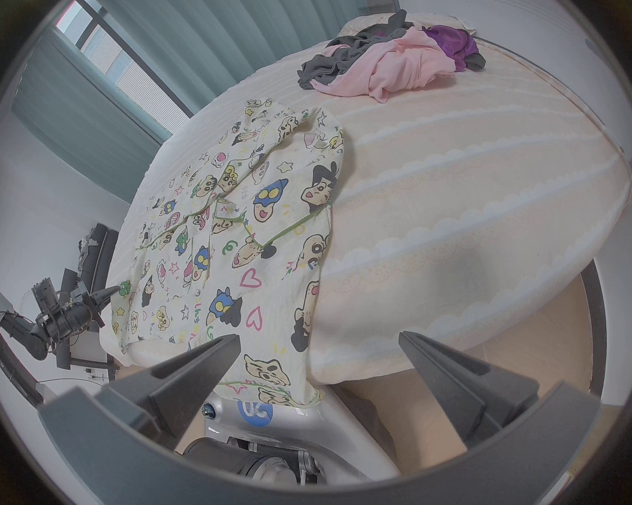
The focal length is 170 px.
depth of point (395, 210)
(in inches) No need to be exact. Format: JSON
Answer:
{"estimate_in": 6}
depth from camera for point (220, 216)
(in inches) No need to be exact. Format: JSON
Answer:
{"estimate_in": 9}
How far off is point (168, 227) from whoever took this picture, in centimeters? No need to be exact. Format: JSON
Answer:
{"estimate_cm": 29}
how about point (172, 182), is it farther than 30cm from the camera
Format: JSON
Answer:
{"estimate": true}
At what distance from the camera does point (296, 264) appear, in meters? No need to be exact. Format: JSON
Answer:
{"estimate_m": 0.16}
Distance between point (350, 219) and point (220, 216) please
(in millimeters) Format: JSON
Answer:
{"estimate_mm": 184}
